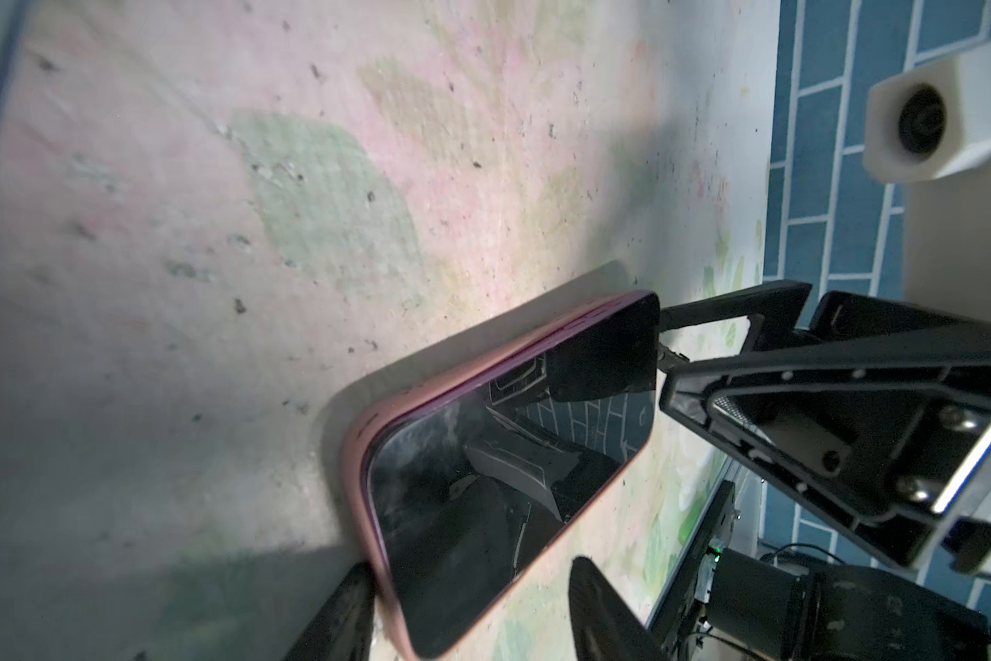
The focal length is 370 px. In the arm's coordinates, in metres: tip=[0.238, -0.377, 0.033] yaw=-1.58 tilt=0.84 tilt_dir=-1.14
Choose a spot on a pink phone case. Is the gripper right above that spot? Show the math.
Pink phone case: pixel (416, 402)
Spot straight below the gripper: (439, 556)
Error right in the picture ≈ -0.004 m
Error up in the picture ≈ 0.040 m
Picture right, in the arm's axes = (cos(yaw), sin(yaw)) = (cos(-1.58), sin(-1.58)) = (-0.009, -1.000)
Picture up, in the arm's axes = (-sin(yaw), cos(yaw)) = (1.000, -0.009)
Move = error right × picture right + error up × picture up = -0.004 × (-0.009, -1.000) + 0.040 × (1.000, -0.009) = (0.040, 0.004) m
Goal = tip + move = (0.238, -0.377) + (0.040, 0.004) = (0.278, -0.373) m
Length of the move = √(0.040² + 0.004²) = 0.040 m
Lined up (within 0.02 m)? 0.040 ≥ 0.02, so no
